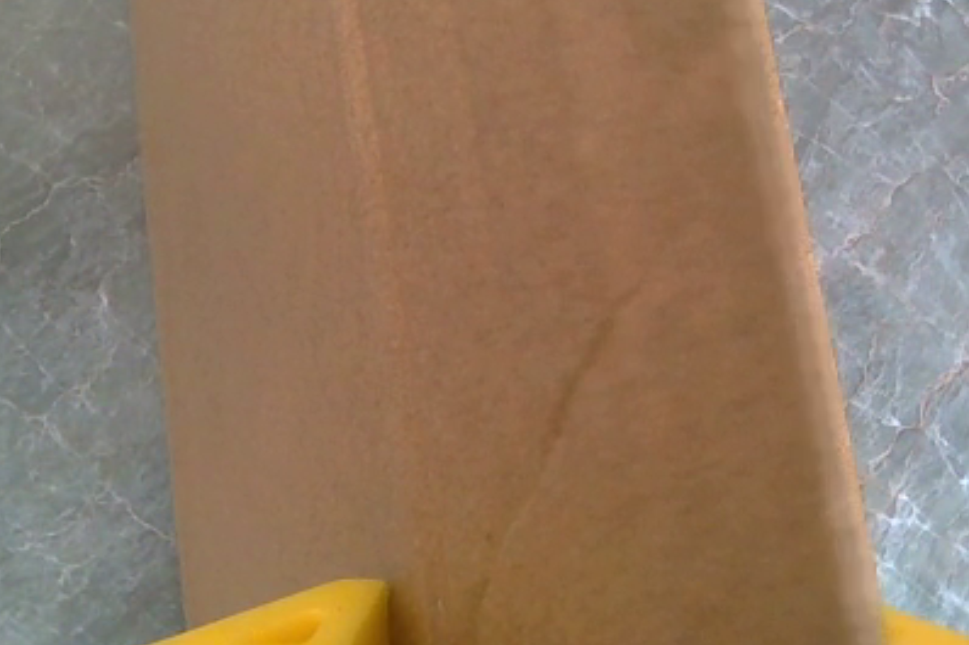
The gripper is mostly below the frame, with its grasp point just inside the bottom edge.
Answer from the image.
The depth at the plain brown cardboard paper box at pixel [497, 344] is 7 centimeters.
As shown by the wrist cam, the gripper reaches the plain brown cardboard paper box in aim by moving up.
